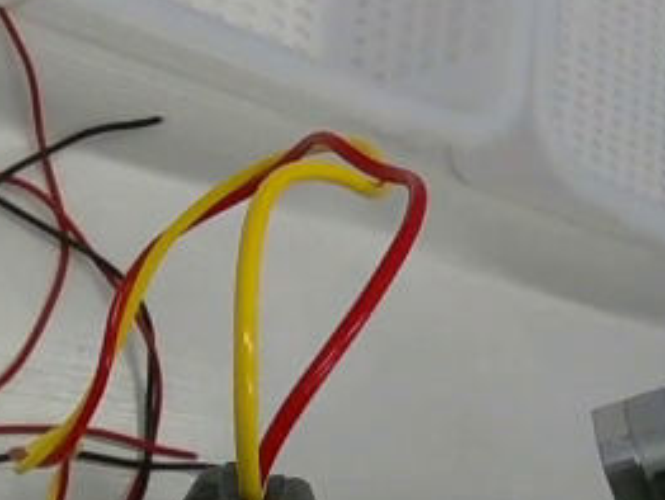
Looking at the point at (41, 379) and the point at (612, 214), the camera sits closer to the point at (41, 379).
The Euclidean distance from the point at (610, 133) to the point at (145, 409) measures 35.1 cm.
From the point at (432, 158) to the point at (612, 214) it is 11.2 cm.
In this photo, of the point at (145, 409) and the point at (610, 133), the one closer to the camera is the point at (145, 409).
Relative to the camera, the point at (153, 173) sits at a depth of 44.1 cm.
As far as I can tell, the point at (478, 16) is 45.0 cm from the camera.
From the lens, the point at (432, 158) is about 54.0 cm away.
Taking depth into account, the point at (478, 16) and the point at (41, 379) are 24.2 cm apart.
